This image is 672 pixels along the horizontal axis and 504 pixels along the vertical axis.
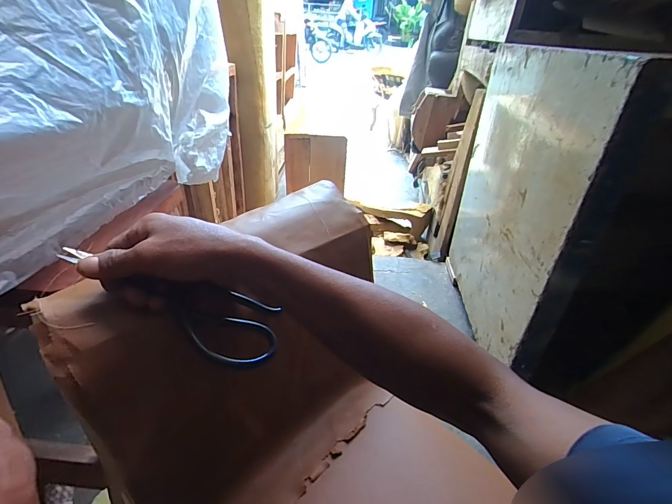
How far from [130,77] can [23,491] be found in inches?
17.77

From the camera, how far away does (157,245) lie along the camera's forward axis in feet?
0.95

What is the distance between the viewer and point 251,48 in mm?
1322

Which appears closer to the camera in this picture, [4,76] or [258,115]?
[4,76]

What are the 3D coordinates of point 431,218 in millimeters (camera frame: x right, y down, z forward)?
(424, -148, 1555)

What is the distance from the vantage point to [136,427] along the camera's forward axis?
0.32 meters

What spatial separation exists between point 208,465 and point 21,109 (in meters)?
0.40

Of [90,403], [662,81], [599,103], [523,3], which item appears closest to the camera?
[90,403]

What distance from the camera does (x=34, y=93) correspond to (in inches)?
13.83

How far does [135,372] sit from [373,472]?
31.8 cm

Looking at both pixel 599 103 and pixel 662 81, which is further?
pixel 599 103

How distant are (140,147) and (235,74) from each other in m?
0.96

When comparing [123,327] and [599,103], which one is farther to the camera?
[599,103]

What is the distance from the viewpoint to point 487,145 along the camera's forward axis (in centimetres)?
96.7

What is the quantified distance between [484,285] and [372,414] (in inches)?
20.74

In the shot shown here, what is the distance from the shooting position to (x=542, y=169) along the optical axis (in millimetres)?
636

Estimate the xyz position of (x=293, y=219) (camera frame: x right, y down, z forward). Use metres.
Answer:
(-0.053, -0.041, 0.445)

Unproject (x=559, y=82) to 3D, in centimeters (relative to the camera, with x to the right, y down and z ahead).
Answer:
(38.7, -29.4, 61.1)

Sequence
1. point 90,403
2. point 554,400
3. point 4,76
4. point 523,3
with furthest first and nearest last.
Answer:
1. point 523,3
2. point 4,76
3. point 90,403
4. point 554,400

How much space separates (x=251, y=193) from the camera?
1.62 metres

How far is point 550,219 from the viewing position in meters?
0.59

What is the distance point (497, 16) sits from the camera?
3.593 feet

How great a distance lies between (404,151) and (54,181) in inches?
97.51
